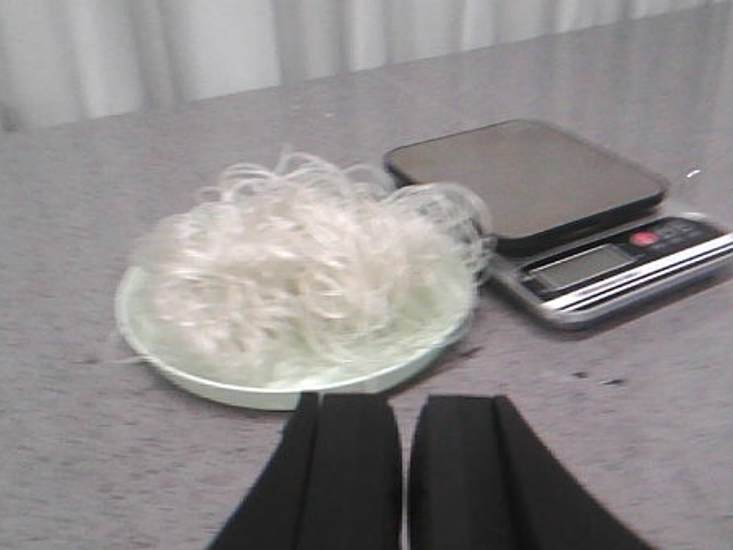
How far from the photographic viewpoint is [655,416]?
0.35m

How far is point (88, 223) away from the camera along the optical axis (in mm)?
535

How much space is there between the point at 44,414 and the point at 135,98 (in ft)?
1.36

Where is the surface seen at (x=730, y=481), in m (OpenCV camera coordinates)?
(0.148, 0.084, 0.318)

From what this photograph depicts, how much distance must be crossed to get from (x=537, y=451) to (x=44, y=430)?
0.32 metres

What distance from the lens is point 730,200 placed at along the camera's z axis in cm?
53.1

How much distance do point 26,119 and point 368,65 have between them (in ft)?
1.07

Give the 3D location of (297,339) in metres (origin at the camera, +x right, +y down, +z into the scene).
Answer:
(-0.031, 0.030, 0.365)

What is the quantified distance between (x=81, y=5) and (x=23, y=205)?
0.19 metres

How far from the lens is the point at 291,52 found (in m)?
0.79

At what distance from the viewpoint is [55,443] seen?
356 millimetres

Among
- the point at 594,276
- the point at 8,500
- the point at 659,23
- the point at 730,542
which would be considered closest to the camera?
the point at 730,542

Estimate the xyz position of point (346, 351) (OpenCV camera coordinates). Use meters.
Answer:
(-0.009, 0.035, 0.367)

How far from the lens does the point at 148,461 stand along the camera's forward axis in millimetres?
344

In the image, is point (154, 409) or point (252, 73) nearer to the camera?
point (154, 409)

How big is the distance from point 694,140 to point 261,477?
0.61 m

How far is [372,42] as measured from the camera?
811mm

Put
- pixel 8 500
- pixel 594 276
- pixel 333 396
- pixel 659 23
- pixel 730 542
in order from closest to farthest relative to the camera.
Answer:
pixel 333 396 < pixel 730 542 < pixel 8 500 < pixel 594 276 < pixel 659 23

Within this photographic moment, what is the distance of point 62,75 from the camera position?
691mm

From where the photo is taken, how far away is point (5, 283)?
0.47 metres

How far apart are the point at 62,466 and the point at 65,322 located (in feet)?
0.37

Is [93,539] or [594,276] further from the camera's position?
[594,276]

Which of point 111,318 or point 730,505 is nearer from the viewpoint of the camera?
point 730,505
